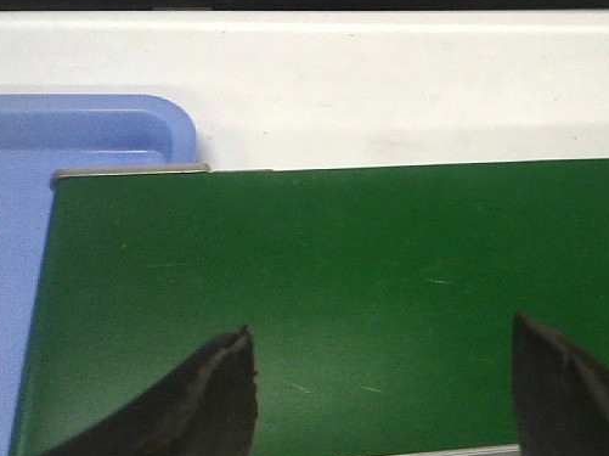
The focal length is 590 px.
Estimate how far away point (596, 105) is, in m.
0.438
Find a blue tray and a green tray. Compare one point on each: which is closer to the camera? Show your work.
Blue tray: at (44, 134), depth ≈ 37.6 cm
Green tray: at (378, 281), depth ≈ 29.9 cm
Compare the depths: 29.9 < 37.6
Answer: green tray
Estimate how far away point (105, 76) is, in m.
0.417
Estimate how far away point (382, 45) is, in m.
0.450
